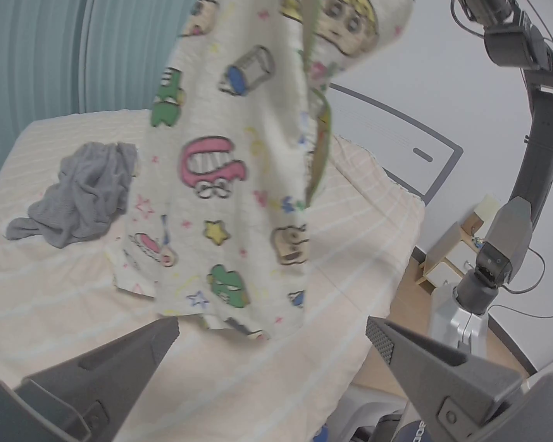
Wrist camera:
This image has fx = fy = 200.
- distance from camera to the spot at pixel (263,295)? In centimetres, please.
= 16.2
- What is the distance between the spot at pixel (227,399) and the spot at pixel (109,283), measured point to point? In centimetres, please.
= 24.6
- From where this photo was taken, how far away is the spot at pixel (125,261)? In centimetres, please.
= 23.8
- nearer the camera? the spot at pixel (109,283) or the spot at pixel (354,172)
= spot at pixel (109,283)
- From this vantage point, how far off is the spot at pixel (123,106)? In centimetres, please.
= 104.2
- Which of these is closer to the viewer: the spot at pixel (227,399) or the spot at pixel (216,222)?
= spot at pixel (216,222)
- How far apart, point to point, are the spot at pixel (125,261) and the spot at pixel (263,295)? In centimetres, please.
= 21.7
